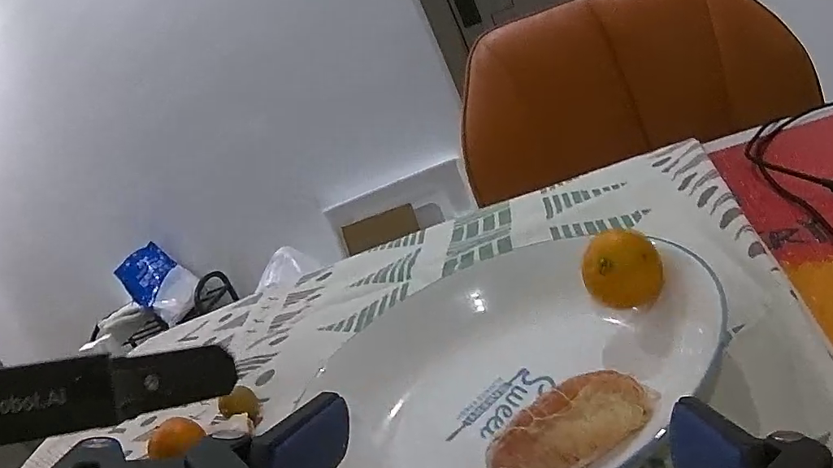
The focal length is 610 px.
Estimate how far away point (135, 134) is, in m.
1.78
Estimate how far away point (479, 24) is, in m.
1.64
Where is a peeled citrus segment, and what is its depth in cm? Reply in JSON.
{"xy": [570, 426], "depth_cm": 22.9}
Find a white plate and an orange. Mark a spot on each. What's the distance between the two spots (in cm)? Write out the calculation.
White plate: pixel (424, 371), depth ≈ 32.8 cm
Orange: pixel (622, 268), depth ≈ 28.1 cm
Difference in the image plane ≈ 11.5 cm
Depth difference = 32.8 − 28.1 = 4.7 cm
Straight-line distance = √(difference in the image plane² + depth difference²) = √(11.5² + 4.7²) = 12.4 cm
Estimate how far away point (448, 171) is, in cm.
179.4
